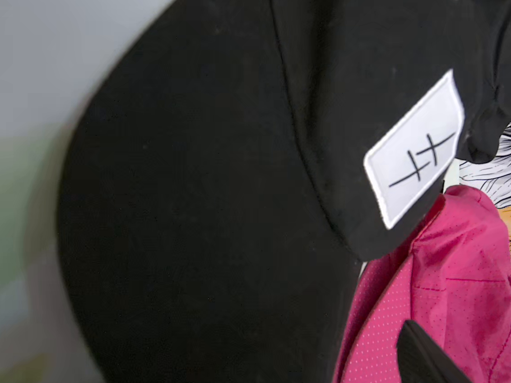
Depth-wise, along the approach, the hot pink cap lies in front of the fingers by 9 cm.
